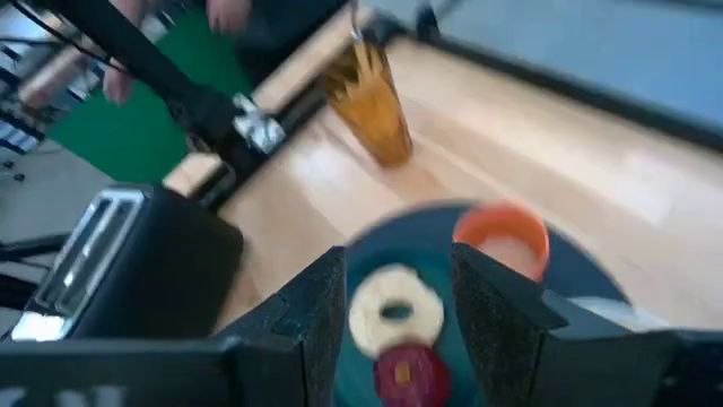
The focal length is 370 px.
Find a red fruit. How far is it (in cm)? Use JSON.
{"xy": [410, 369], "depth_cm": 31.9}
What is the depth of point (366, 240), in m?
0.496
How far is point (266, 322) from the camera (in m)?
0.063
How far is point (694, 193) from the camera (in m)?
0.371
